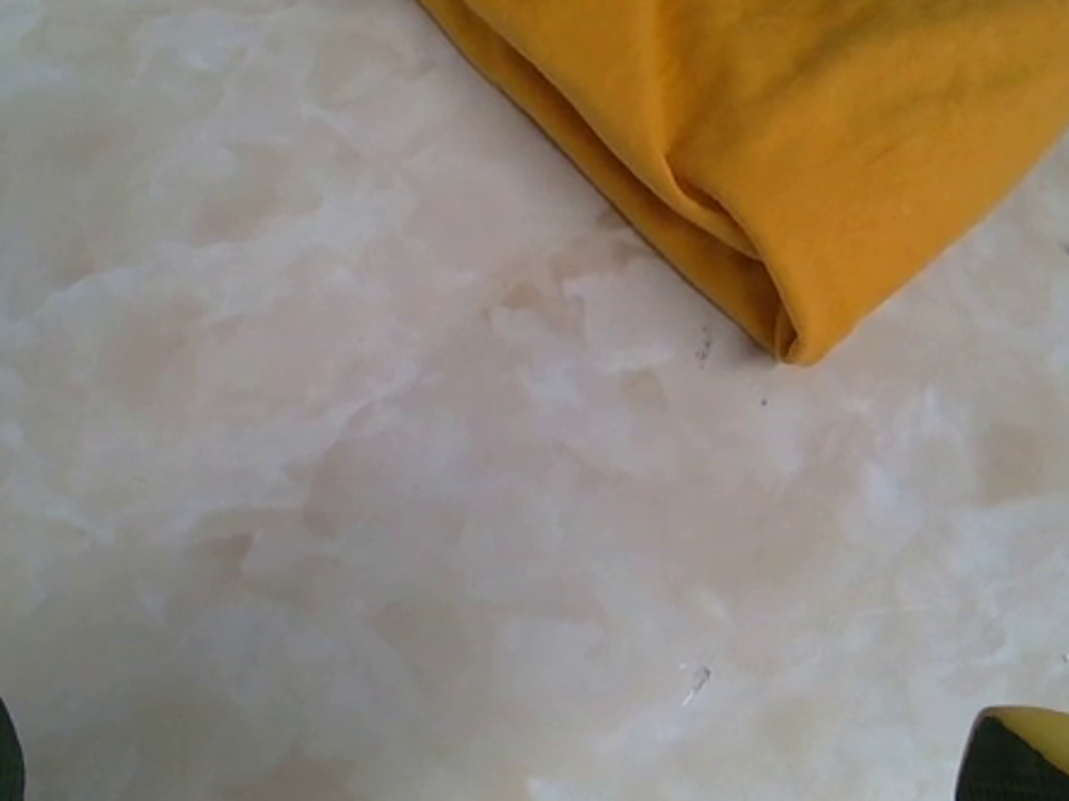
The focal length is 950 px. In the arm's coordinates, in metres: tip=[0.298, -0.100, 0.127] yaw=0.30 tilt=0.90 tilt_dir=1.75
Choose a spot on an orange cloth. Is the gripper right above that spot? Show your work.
Orange cloth: at (812, 54)
Going straight down, the gripper lands at: (403, 793)
Offset right in the image ≈ 0.097 m
Offset up in the image ≈ 0.180 m
Image right, in the arm's axes = (cos(yaw), sin(yaw)) = (cos(0.30), sin(0.30)) = (0.955, 0.296)
Image up, in the arm's axes = (-sin(yaw), cos(yaw)) = (-0.296, 0.955)
Move = offset right · image right + offset up · image up = 0.097 · (0.955, 0.296) + 0.180 · (-0.296, 0.955) = (0.039, 0.201) m
Target = tip + move = (0.298, -0.100) + (0.039, 0.201) = (0.337, 0.101) m
Distance to move = √(0.039² + 0.201²) = 0.205 m
Lined up (within 0.02 m)? 0.205 ≥ 0.02, so no
